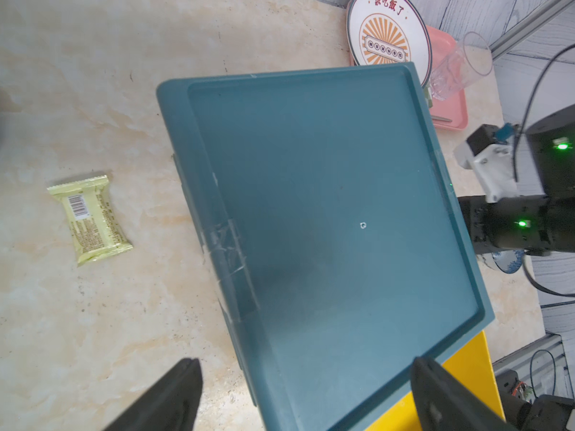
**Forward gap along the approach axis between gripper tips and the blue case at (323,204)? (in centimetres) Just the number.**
7.5

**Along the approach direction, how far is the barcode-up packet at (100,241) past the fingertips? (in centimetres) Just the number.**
17.5

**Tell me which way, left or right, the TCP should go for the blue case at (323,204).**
right

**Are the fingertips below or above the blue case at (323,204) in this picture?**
below

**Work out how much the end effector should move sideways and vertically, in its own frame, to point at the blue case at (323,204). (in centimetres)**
right 1.6 / up 3.3

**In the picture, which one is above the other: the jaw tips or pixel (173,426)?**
the jaw tips

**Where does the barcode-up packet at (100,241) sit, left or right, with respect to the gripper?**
left

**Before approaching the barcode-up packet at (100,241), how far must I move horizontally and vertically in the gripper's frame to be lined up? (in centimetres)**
left 22.5 / down 4.9

